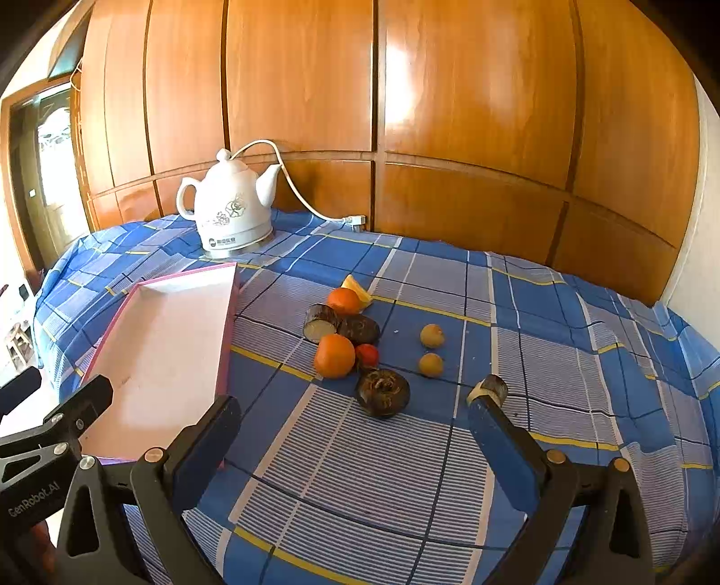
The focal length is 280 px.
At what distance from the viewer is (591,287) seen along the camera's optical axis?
0.412 m

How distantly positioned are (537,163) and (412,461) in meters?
0.517

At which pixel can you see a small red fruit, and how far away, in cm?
(368, 354), 26.0 cm

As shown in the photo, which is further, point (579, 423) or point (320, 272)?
point (320, 272)

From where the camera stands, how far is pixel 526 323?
32.7 centimetres

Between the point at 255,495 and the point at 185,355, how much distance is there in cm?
18.0

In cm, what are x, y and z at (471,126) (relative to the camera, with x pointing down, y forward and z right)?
(-33.5, 37.5, 20.8)

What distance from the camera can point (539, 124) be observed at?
0.321 metres

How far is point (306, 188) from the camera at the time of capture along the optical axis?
0.560 m

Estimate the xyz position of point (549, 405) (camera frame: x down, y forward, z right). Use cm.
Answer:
(9.4, 22.5, 20.3)

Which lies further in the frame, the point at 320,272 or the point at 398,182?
the point at 398,182

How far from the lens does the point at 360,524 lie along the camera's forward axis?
151mm

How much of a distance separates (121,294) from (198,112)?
20.47 inches

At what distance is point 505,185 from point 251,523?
0.594 meters

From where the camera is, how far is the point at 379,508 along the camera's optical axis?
16.1cm

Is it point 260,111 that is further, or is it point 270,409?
point 260,111

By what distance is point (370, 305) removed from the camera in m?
0.355

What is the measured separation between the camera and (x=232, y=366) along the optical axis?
10.37 inches
